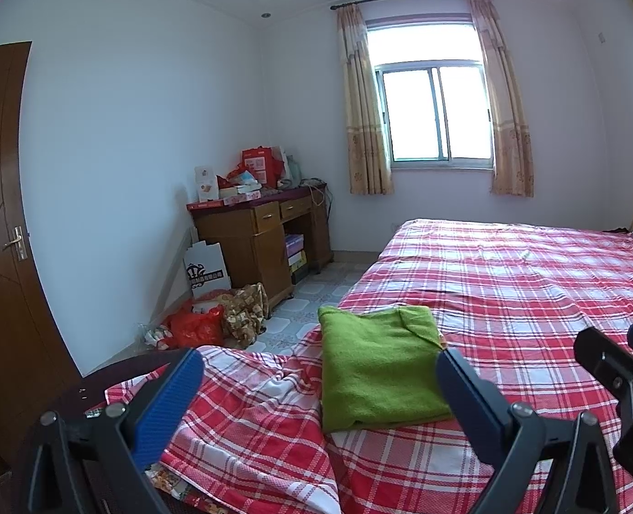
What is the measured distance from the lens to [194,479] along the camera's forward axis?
22.6 centimetres

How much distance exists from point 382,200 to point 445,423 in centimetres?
222.7

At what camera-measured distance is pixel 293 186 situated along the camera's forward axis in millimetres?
2329

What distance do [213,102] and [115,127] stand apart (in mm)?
897

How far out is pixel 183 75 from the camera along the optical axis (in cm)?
156.3

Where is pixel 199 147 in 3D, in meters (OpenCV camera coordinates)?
(-0.862, -0.817, 1.836)

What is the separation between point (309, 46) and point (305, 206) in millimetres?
1614

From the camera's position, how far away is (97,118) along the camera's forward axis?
1072 millimetres

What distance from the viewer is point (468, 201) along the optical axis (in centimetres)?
203.3

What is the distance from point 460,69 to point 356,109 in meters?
1.024

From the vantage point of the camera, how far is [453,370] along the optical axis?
7.6 centimetres

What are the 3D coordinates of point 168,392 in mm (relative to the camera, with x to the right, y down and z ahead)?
(-50, 45, 77)

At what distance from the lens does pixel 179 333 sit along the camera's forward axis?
1.426 metres

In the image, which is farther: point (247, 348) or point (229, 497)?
point (247, 348)

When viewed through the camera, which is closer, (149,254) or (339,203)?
(149,254)

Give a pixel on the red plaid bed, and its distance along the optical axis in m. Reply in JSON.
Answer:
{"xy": [531, 288], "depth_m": 0.594}

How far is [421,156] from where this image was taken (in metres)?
2.173

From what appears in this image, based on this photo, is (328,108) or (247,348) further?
(328,108)
